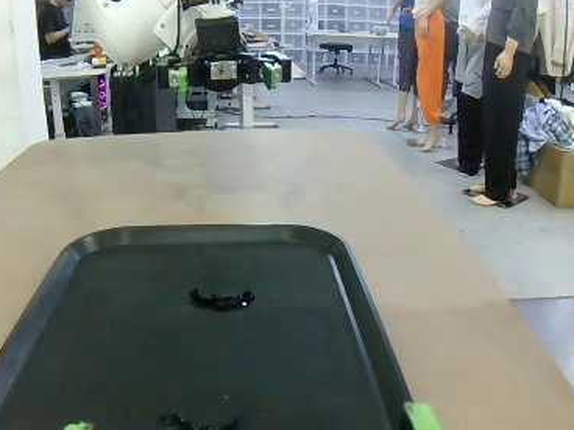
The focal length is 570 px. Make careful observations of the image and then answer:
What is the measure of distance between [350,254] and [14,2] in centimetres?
164.1

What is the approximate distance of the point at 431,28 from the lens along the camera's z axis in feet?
12.36

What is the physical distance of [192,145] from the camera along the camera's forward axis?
845mm

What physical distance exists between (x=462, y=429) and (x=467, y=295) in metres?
0.14

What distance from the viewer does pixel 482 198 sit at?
3164 mm

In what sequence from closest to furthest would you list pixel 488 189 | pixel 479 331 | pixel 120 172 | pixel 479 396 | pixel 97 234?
1. pixel 479 396
2. pixel 479 331
3. pixel 97 234
4. pixel 120 172
5. pixel 488 189

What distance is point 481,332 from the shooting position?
37.5 centimetres

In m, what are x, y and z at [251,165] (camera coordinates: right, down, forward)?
(-0.045, -0.065, 0.749)

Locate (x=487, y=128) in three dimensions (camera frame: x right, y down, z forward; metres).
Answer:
(1.136, -0.489, 3.058)

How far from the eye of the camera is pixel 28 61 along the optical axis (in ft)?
5.82

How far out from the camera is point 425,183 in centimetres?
347.9

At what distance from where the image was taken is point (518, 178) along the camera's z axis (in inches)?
138.39

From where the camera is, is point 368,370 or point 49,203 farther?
point 49,203

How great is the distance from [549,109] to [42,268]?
345.0 centimetres

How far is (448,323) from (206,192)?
34.7 cm

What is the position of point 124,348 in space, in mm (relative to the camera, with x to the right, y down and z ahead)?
(-107, 88, 358)

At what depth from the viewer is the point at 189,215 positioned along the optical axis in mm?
586

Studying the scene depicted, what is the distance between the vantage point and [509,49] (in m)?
2.77

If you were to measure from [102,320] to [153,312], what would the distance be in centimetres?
3.8

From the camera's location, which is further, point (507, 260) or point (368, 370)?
point (507, 260)

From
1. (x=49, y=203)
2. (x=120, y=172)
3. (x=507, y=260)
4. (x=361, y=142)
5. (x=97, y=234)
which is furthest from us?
(x=507, y=260)

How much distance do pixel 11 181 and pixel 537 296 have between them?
2.11 m

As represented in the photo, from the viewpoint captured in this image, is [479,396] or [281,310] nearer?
[479,396]
